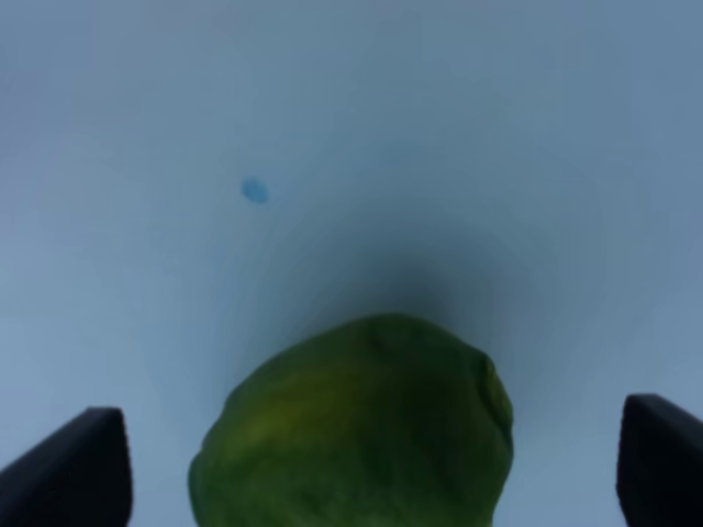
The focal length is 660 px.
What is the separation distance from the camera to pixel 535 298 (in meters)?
0.192

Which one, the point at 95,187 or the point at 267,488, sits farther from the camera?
the point at 95,187

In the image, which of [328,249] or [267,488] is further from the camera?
[328,249]

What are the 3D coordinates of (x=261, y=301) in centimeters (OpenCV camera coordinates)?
(-2.6, 1.0, 19.6)

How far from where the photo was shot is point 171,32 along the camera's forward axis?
0.183m

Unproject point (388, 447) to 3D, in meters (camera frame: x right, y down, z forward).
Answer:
(0.008, 0.037, 0.136)

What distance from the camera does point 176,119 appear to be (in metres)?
0.187

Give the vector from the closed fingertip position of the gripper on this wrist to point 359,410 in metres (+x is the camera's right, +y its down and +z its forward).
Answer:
(-0.003, -0.001, 0.019)

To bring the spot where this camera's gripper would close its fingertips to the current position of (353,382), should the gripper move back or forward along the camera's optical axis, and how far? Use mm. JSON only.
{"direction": "forward", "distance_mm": 23}

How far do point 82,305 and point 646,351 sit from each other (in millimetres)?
166

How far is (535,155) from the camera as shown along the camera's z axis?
0.605ft

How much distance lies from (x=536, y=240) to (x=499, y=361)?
0.122 ft

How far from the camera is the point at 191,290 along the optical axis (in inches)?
7.75

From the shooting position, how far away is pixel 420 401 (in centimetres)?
14.5

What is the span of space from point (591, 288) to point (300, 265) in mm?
84

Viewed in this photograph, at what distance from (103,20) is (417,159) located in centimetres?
9.4

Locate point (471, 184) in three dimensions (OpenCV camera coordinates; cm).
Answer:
(3.4, -2.4, 18.7)

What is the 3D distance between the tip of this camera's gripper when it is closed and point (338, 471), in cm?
1.8

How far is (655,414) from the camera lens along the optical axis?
106 millimetres

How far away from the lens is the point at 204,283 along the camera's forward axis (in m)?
0.196

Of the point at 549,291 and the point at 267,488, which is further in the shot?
the point at 549,291

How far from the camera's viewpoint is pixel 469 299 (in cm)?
19.3

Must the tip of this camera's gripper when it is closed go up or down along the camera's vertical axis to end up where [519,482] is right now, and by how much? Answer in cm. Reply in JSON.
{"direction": "down", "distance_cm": 3.5}

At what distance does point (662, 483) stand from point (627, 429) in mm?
13
